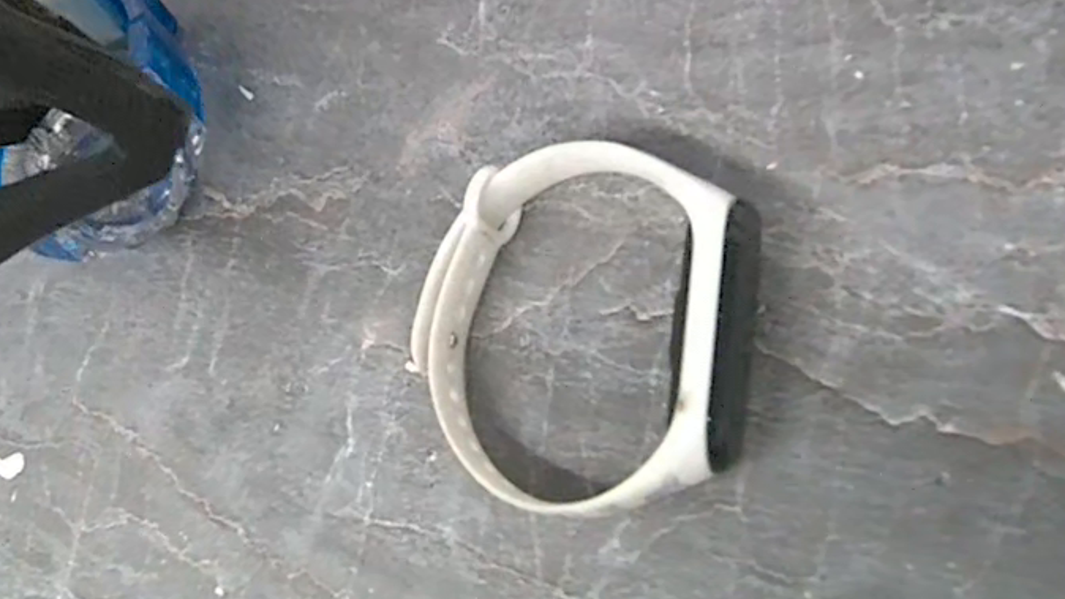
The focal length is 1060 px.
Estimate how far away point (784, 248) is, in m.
0.201
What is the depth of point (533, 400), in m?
0.213
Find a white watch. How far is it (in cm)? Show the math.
Pixel: (727, 236)
Opposite edges: (415, 315), (751, 342)
Apparent size = sqrt((751 - 415)**2 + (342 - 315)**2) = 337 px
Actual size ~ 6.4 cm
Distance = focal length * actual size / apparent size = 1060 * 6.4 / 337 = 20.1 cm
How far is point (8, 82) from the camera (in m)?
0.185
